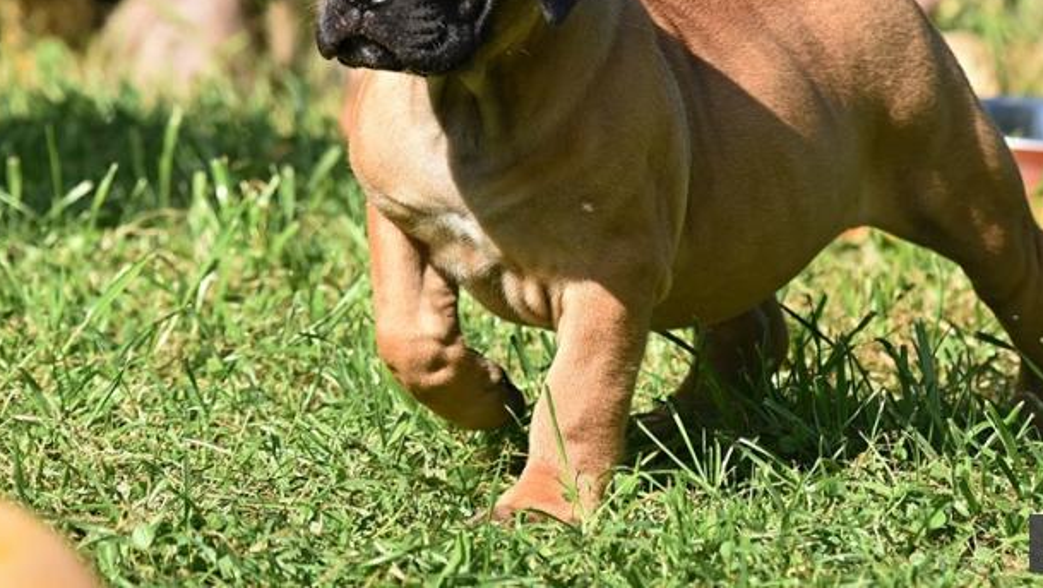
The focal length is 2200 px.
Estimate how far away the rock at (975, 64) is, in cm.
780.1
